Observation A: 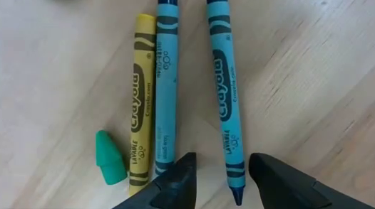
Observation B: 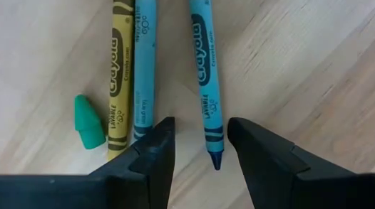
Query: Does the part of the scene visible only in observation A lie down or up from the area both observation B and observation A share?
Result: up
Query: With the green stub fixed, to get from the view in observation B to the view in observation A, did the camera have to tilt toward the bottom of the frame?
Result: no
